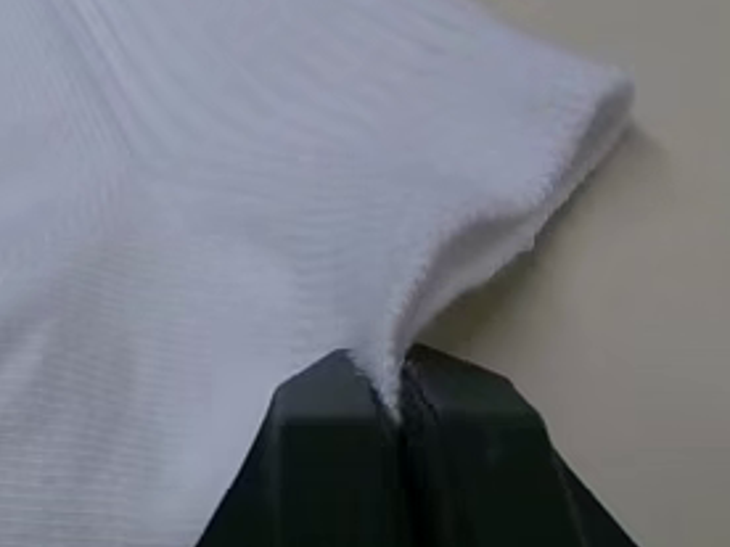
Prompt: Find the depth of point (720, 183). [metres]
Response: 0.112m

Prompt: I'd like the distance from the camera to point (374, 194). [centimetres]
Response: 11.1cm

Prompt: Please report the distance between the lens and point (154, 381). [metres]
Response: 0.104m

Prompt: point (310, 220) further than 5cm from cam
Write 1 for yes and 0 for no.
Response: 1

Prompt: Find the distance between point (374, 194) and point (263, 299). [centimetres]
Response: 1.6cm

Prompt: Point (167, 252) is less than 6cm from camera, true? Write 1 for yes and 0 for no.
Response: 0

